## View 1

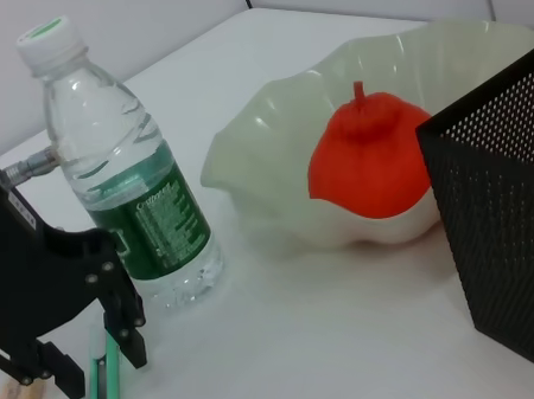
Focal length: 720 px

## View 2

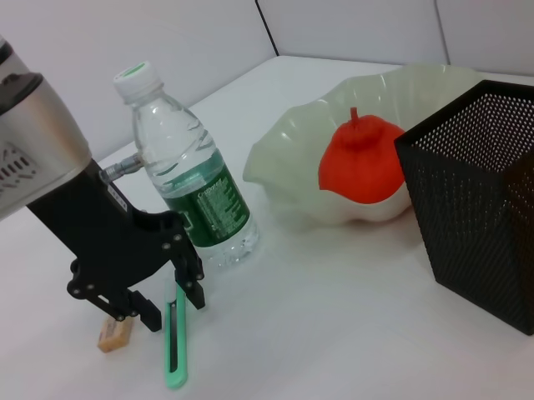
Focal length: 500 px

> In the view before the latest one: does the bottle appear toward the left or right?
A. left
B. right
A. left
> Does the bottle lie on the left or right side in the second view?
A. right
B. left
B. left
